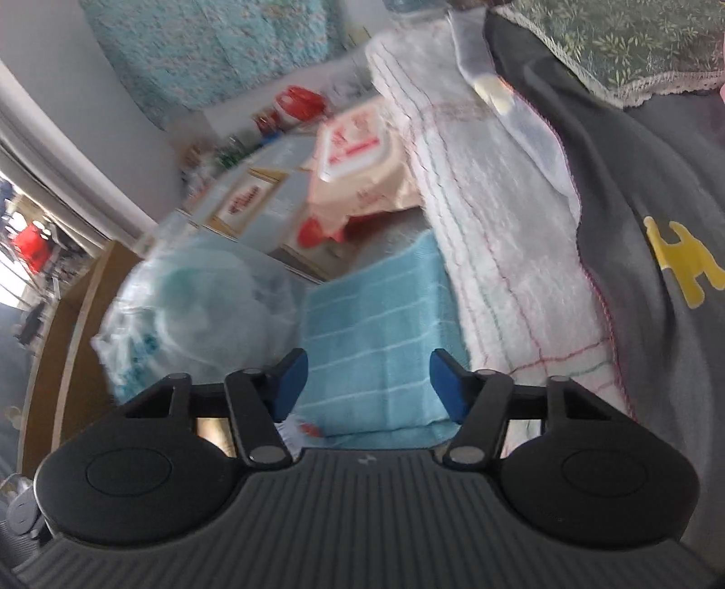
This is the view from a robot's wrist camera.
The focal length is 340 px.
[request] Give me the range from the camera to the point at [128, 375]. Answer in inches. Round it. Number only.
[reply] 10
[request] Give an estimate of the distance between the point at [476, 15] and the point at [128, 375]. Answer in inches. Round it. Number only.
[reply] 24
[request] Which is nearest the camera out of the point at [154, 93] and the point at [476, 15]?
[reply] point at [476, 15]
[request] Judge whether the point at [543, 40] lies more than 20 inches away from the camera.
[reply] No.
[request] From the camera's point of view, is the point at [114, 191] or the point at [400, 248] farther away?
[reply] point at [114, 191]
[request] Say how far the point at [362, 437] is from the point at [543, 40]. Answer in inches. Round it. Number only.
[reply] 18
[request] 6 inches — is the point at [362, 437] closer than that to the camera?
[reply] No.
